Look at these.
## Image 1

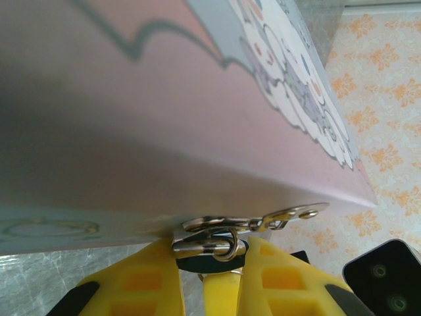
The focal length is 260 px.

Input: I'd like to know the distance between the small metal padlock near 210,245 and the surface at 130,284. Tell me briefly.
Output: It's about 2.6 cm.
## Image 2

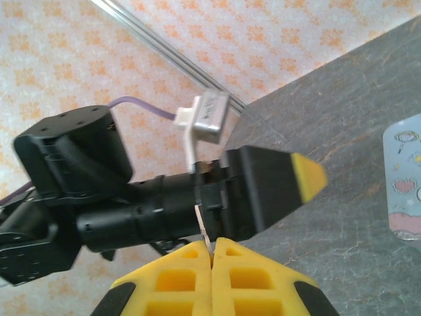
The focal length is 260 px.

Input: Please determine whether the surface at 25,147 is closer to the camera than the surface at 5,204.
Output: Yes
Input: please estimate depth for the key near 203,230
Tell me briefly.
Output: Roughly 18.4 cm from the viewpoint.
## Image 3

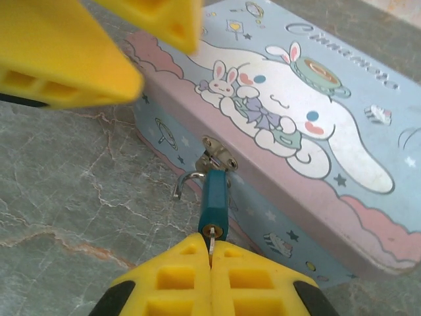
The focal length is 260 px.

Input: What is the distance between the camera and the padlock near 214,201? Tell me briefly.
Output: Looks like 9.9 cm.
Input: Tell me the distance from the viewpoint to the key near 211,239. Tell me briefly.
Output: Somewhere near 8.9 cm.
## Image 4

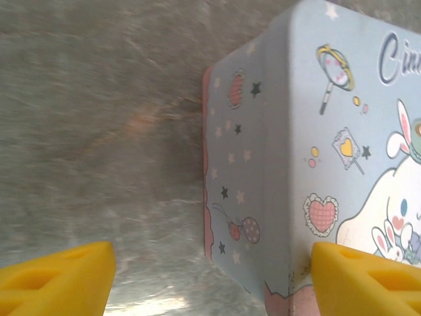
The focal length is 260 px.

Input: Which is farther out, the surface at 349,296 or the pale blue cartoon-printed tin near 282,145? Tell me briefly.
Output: The pale blue cartoon-printed tin near 282,145, I'd say.
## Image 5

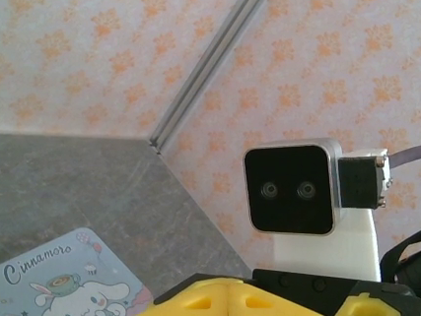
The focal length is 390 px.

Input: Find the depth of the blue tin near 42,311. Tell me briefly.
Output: It's roughly 36.5 cm from the lens.
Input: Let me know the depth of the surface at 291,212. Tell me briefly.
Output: Its depth is about 17.5 cm.
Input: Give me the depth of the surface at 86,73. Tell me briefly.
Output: 71.2 cm, roughly.
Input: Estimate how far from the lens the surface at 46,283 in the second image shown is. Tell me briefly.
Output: About 64.9 cm from the camera.
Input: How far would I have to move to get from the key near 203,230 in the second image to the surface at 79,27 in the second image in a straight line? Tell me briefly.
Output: roughly 82.9 cm
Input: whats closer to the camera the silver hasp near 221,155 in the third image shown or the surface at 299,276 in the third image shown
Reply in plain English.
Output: The surface at 299,276 in the third image shown, by the look of it.
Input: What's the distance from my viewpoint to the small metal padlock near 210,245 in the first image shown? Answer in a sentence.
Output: The camera is 7.9 cm from the small metal padlock near 210,245 in the first image shown.
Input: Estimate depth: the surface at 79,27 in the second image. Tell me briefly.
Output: Depth: 76.6 cm.
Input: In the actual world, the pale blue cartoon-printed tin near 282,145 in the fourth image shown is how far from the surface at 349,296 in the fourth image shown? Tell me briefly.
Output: It's about 4.8 cm.
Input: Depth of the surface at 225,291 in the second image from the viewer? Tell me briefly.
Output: I'd say 6.0 cm.
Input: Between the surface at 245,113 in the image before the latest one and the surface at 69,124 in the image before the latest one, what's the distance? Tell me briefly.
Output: Around 8.3 cm.
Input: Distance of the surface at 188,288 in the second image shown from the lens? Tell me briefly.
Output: 7.3 cm or so.
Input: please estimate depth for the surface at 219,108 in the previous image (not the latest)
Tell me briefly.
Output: 13.4 cm from the camera.
